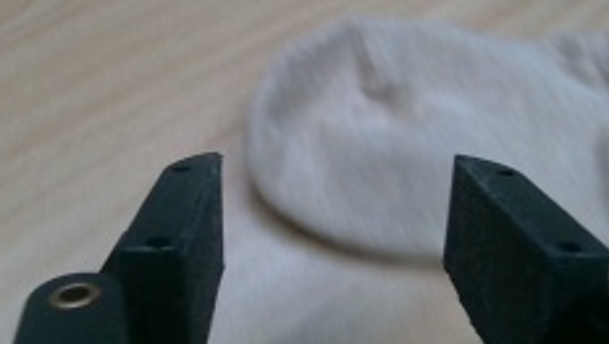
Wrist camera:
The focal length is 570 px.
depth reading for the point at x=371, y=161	15.9 cm
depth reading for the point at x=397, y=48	18.6 cm
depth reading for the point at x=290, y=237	14.5 cm
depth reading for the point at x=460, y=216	9.8 cm
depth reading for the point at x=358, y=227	14.7 cm
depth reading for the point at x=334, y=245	14.4 cm
